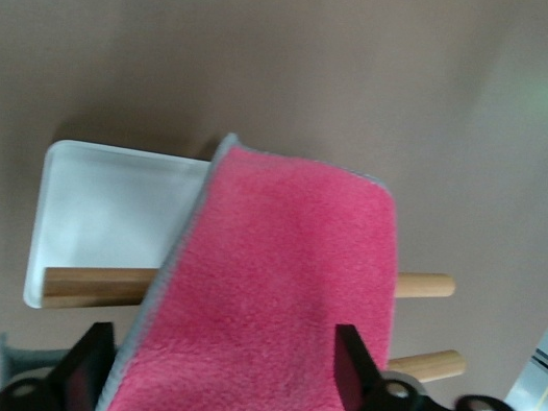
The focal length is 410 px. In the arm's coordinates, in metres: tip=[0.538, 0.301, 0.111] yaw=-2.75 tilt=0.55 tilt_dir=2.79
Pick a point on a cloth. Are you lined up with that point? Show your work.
Cloth: at (269, 282)
Going straight down, the gripper lands at: (225, 334)
Gap right in the image ≈ 0.022 m
Gap up in the image ≈ 0.015 m
Image right, in the arm's axes = (cos(yaw), sin(yaw)) = (cos(-2.75), sin(-2.75)) = (-0.924, -0.382)
Image up, in the arm's axes = (-sin(yaw), cos(yaw)) = (0.382, -0.924)
Move = gap right * image right + gap up * image up = 0.022 * (-0.924, -0.382) + 0.015 * (0.382, -0.924) = (-0.015, -0.022) m
Target = tip + move = (0.538, 0.301) + (-0.015, -0.022) = (0.523, 0.279) m
Distance to move = sqrt((-0.015)^2 + (-0.022)^2) = 0.027 m
Lined up (within 0.02 m)? 0.027 >= 0.02, so no
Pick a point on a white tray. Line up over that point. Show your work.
White tray: at (111, 209)
Going straight down, the gripper lands at: (225, 334)
Gap right in the image ≈ -0.029 m
Gap up in the image ≈ 0.008 m
Image right, in the arm's axes = (cos(yaw), sin(yaw)) = (cos(-2.75), sin(-2.75)) = (-0.924, -0.382)
Image up, in the arm's axes = (-sin(yaw), cos(yaw)) = (0.382, -0.924)
Move = gap right * image right + gap up * image up = -0.029 * (-0.924, -0.382) + 0.008 * (0.382, -0.924) = (0.030, 0.004) m
Target = tip + move = (0.538, 0.301) + (0.030, 0.004) = (0.568, 0.305) m
Distance to move = sqrt(0.030^2 + 0.004^2) = 0.030 m
Lined up already (within 0.02 m)? 0.030 >= 0.02, so no
